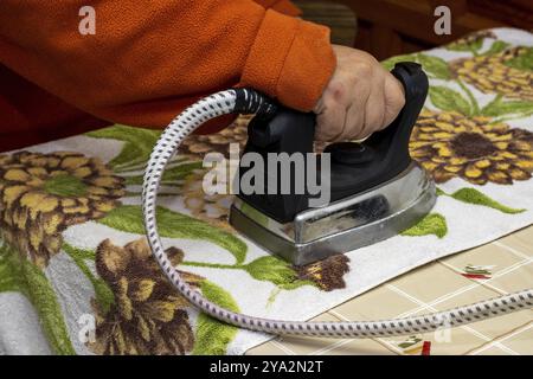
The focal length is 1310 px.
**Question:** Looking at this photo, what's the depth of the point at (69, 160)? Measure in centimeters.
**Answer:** Roughly 149.4 cm

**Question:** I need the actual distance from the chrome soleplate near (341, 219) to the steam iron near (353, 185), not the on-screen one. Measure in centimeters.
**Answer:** Roughly 4.1 cm

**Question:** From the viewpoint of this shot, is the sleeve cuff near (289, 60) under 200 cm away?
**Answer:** Yes

